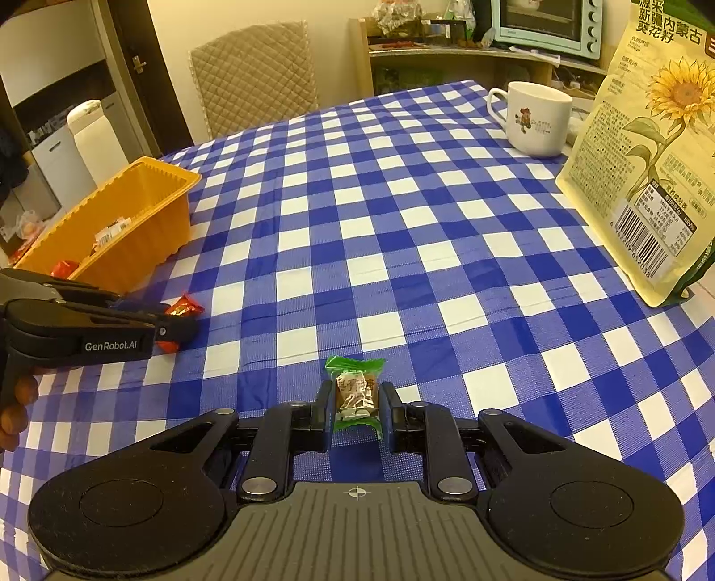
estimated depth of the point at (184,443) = 7.4 centimeters
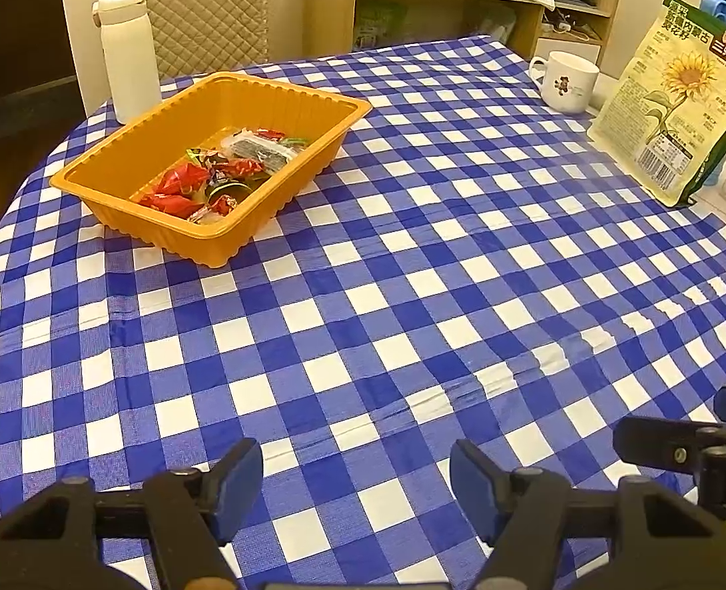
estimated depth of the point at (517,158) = 58.3 centimeters
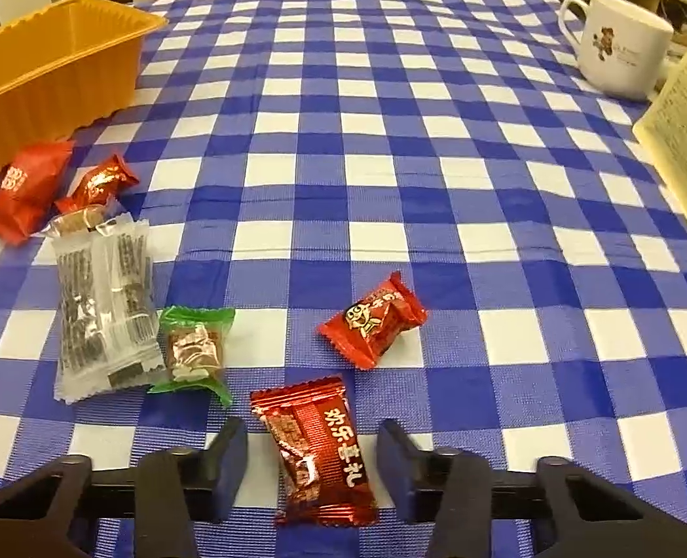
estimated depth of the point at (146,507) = 6.8 centimeters
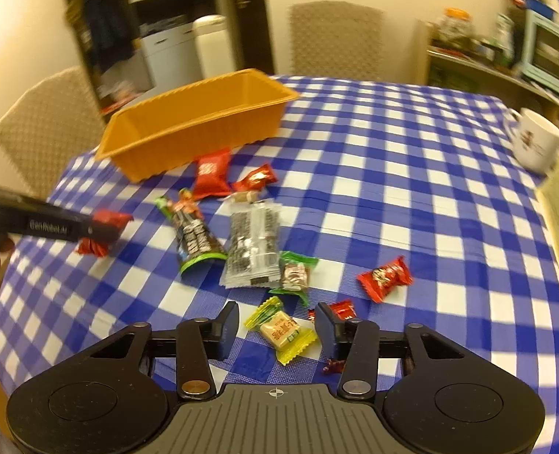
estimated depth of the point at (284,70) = 133.6 centimeters
